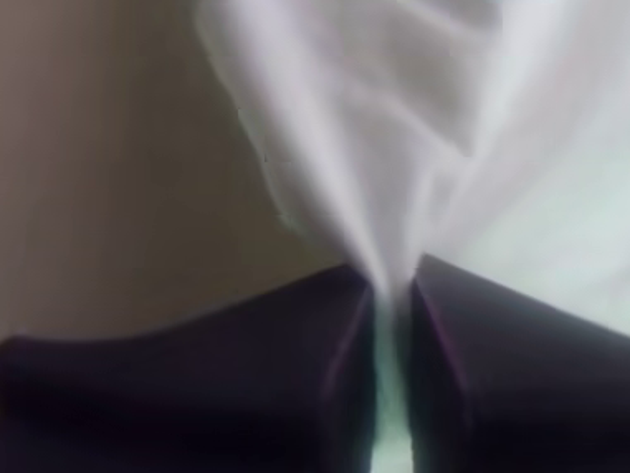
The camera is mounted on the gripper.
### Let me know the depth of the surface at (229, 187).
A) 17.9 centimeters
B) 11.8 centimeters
A) 17.9 centimeters

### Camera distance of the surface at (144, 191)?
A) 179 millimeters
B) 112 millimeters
A) 179 millimeters

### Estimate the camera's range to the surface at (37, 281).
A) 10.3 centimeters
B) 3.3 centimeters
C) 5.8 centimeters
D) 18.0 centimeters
D) 18.0 centimeters

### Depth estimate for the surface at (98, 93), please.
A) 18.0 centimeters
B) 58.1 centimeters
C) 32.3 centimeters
A) 18.0 centimeters

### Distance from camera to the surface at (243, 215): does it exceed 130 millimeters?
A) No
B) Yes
B) Yes

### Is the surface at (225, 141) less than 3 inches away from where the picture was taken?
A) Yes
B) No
B) No

